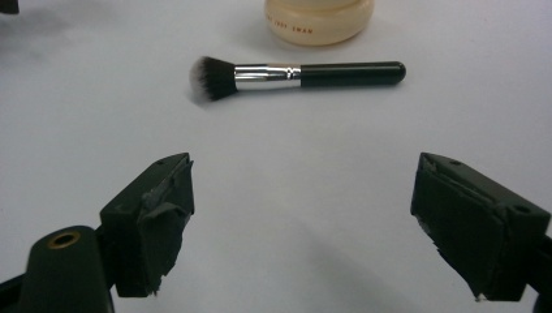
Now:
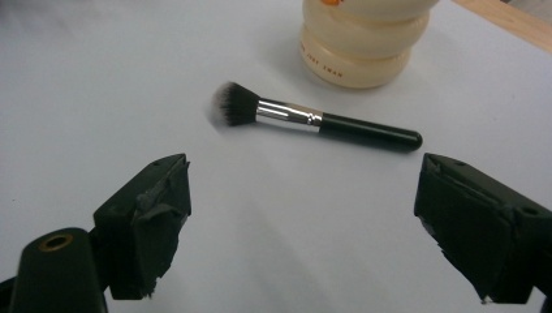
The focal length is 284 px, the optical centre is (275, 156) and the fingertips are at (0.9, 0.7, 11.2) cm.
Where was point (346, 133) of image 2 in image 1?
[328, 78]
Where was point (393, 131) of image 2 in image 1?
[374, 65]
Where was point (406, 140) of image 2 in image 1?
[389, 71]
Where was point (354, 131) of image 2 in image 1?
[335, 75]
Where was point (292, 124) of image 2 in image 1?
[273, 83]
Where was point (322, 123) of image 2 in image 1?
[301, 74]
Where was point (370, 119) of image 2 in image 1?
[348, 61]
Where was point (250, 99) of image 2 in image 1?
[226, 68]
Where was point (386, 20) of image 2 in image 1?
out of view
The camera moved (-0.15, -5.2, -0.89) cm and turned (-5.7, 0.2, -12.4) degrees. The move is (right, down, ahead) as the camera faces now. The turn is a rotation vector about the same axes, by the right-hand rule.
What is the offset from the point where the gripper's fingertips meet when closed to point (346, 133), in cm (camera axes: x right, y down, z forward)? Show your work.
Same point in image 1: (328, 78)
Lens distortion: small
Without the rotation = (328, 78) rotated by (5.7, -0.2, 12.4) degrees = (348, 61)
Shift in y = 61 - 133 = -72 px
Pixels from centre = 61 - 156 = -95 px
Depth = (focal length × move down - pixels from centre × move ahead) / shift = (284 × (-5.2) - (-95) × (-0.89)) / (-72) = (-1476.8 - 84.55) / (-72) = -1561.35 / (-72) = 21.7 cm
Right of the camera = (x - centre x) × depth / focal length = (346 - 275) × 21.7 / 284 = 5.4 cm
Down from the camera = (y - centre y) × depth / focal length = (133 - 156) × 21.7 / 284 = -1.8 cm
From the fingertips = (right, down, depth) - fingertips = (5.4, -1.8, 21.7) - (0.9, 0.7, 11.2) = (4.5, -2.5, 10.5) cm
Would the fingertips close on that exact spot? no
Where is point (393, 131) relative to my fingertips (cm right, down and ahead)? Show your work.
Same point in image 1: (374, 65)
Lens distortion: small
Without the rotation = (374, 65) rotated by (5.7, -0.2, 12.4) degrees = (397, 58)
Shift in y = 58 - 131 = -73 px
Pixels from centre = 58 - 156 = -98 px
Depth = (focal length × move down - pixels from centre × move ahead) / shift = (284 × (-5.2) - (-98) × (-0.89)) / (-73) = (-1476.8 - 87.22) / (-73) = -1564.02 / (-73) = 21.4 cm
Right of the camera = (x - centre x) × depth / focal length = (393 - 275) × 21.4 / 284 = 8.9 cm
Down from the camera = (y - centre y) × depth / focal length = (131 - 156) × 21.4 / 284 = -1.9 cm
From the fingertips = (right, down, depth) - fingertips = (8.9, -1.9, 21.4) - (0.9, 0.7, 11.2) = (8.0, -2.6, 10.2) cm
Would the fingertips close on that exact spot? no
